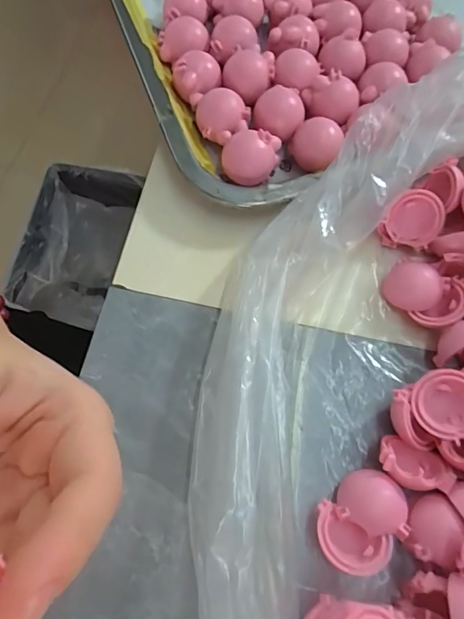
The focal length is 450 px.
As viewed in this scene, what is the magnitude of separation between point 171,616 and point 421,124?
0.811ft

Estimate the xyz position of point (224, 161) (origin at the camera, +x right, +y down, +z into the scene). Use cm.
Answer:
(-0.4, -8.5, 25.6)

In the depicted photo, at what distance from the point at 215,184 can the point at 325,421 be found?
13.5 cm

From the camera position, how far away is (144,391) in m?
0.22

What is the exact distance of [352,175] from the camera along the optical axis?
226 mm

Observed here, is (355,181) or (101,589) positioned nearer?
(101,589)

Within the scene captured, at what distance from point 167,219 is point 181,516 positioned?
0.15 meters

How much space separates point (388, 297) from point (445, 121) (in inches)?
3.51

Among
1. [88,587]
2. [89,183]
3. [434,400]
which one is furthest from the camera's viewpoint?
[89,183]

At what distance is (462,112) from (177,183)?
15.3 centimetres

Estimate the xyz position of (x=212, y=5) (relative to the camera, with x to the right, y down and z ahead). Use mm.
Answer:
(-13, -200, 293)

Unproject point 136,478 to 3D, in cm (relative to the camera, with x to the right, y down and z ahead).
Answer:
(-4.3, 7.6, 20.1)

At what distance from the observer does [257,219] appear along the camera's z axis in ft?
0.84

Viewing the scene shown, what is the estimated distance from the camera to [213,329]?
22.9 centimetres

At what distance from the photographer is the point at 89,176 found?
1.02 metres

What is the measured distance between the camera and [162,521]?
7.64 inches

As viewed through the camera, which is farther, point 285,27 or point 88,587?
point 285,27

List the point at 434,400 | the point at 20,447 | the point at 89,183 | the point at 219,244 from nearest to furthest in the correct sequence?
the point at 20,447 → the point at 434,400 → the point at 219,244 → the point at 89,183

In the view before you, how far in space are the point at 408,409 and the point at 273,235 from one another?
0.10 m

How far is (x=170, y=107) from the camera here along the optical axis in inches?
10.10

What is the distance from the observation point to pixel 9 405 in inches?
5.71

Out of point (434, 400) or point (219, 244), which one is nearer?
point (434, 400)

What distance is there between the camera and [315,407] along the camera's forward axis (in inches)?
8.55
